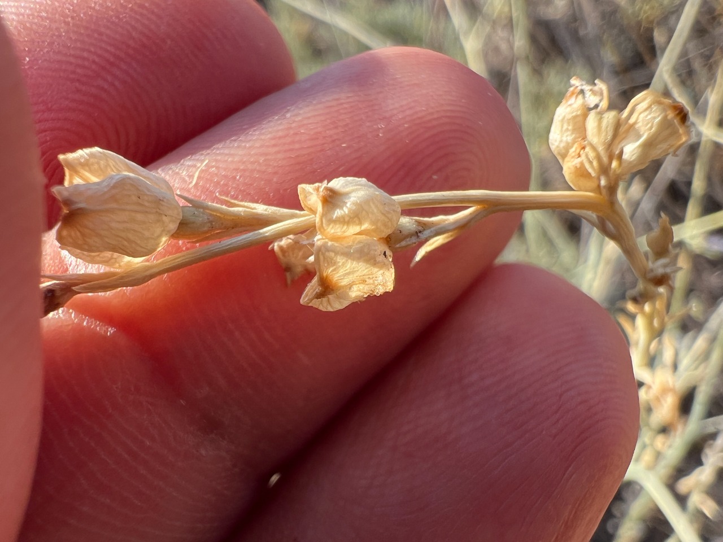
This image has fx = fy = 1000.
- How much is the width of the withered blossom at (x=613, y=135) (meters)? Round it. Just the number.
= 0.01
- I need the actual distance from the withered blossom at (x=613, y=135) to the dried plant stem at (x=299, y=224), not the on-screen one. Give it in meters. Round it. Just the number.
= 0.03
